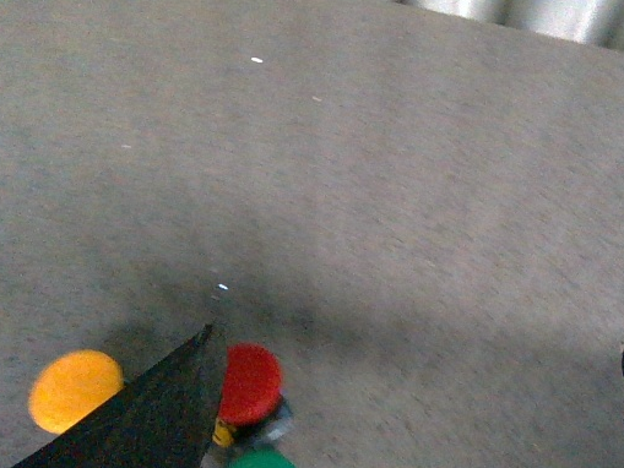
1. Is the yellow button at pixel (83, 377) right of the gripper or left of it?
Compared with the jaws, the yellow button at pixel (83, 377) is off to the left.
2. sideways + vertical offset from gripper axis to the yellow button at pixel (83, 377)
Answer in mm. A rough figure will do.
The sideways and vertical offset from the gripper's axis to the yellow button at pixel (83, 377) is 141 mm left and 95 mm down.
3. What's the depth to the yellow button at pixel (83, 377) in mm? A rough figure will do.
The camera is separated from the yellow button at pixel (83, 377) by 220 mm.
